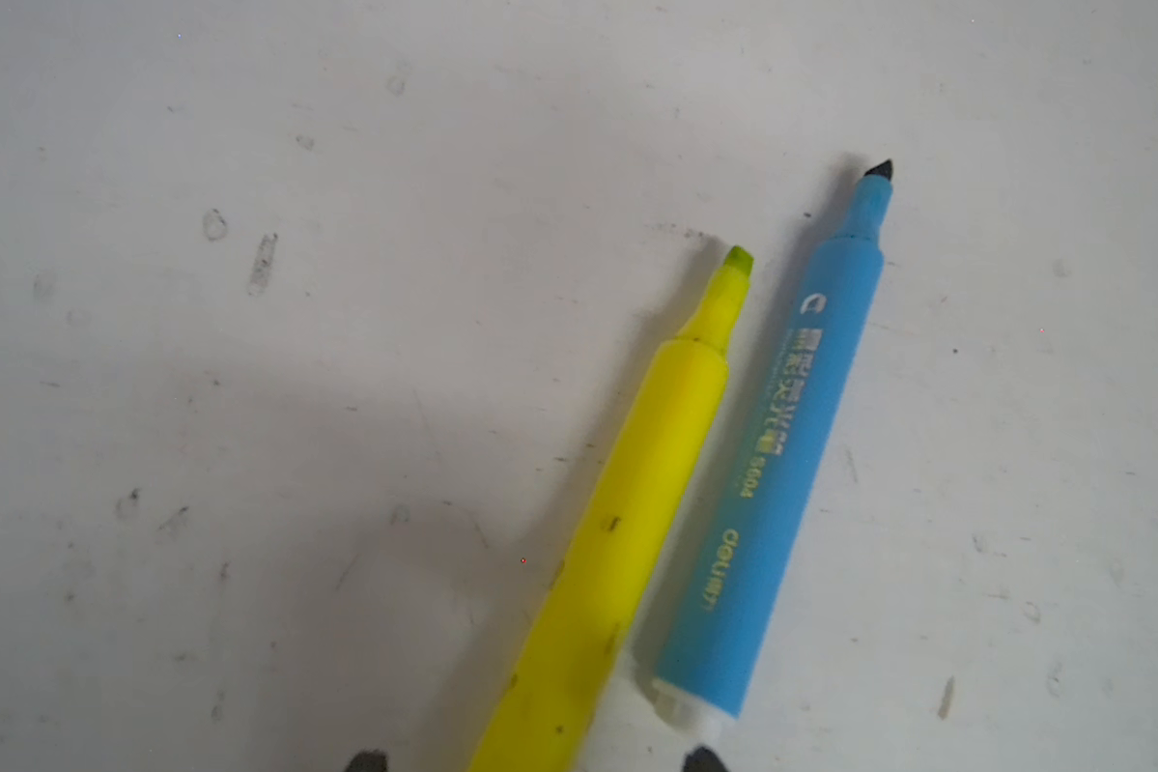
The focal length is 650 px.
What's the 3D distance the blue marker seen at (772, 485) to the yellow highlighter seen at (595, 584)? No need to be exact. roughly 0.04 m
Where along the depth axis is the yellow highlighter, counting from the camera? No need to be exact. roughly 0.11 m
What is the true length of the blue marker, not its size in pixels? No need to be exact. roughly 0.12 m
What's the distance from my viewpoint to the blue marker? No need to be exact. roughly 0.12 m
